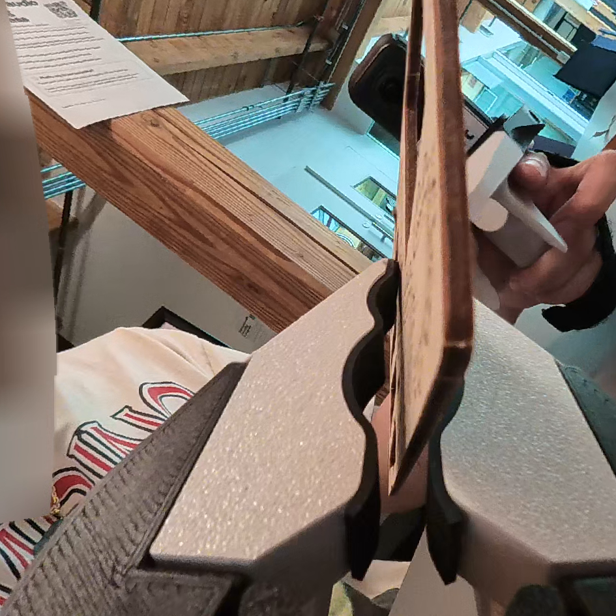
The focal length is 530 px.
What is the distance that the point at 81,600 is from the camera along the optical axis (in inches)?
2.55

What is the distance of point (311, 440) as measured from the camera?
8.0 cm

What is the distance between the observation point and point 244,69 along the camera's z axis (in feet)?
17.009

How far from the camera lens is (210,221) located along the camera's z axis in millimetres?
1034

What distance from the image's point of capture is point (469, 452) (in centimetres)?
7.4

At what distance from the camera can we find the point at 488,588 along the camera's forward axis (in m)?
0.069

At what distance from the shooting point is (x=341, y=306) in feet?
0.364

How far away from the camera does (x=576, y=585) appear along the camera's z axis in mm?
56

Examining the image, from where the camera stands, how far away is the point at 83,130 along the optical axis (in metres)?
1.087
